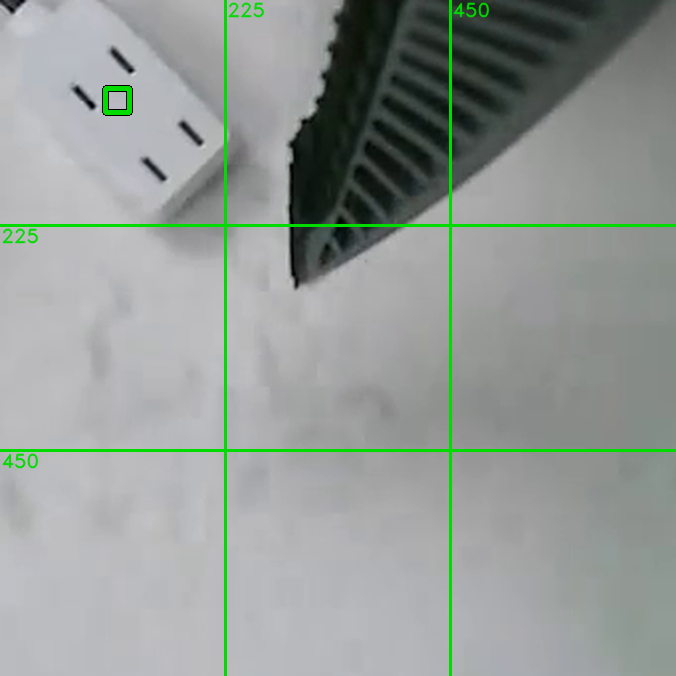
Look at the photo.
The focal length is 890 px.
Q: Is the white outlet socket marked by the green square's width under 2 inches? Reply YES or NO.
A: YES
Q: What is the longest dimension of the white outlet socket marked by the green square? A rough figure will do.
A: 2 inches
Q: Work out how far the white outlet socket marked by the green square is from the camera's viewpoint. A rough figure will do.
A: 8 inches
